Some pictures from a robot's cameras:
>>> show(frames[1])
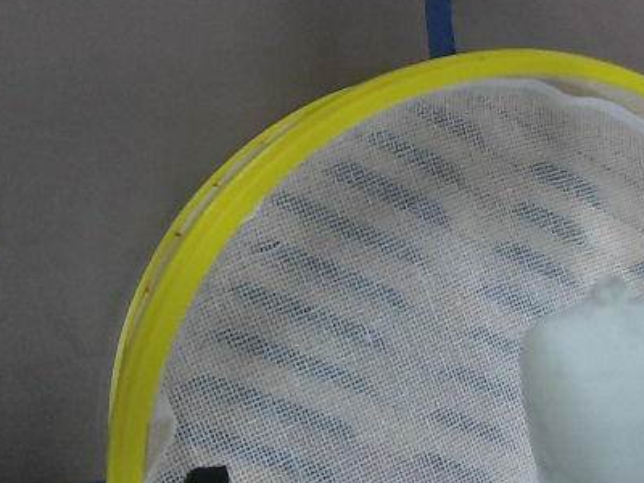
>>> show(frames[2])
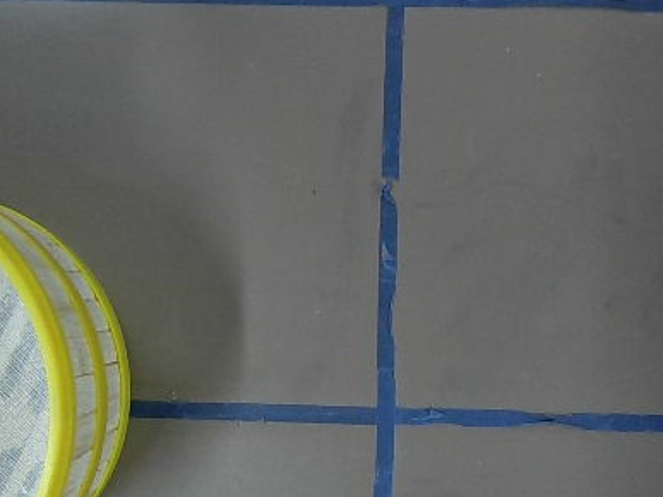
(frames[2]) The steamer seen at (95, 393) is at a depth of 37.2 cm.
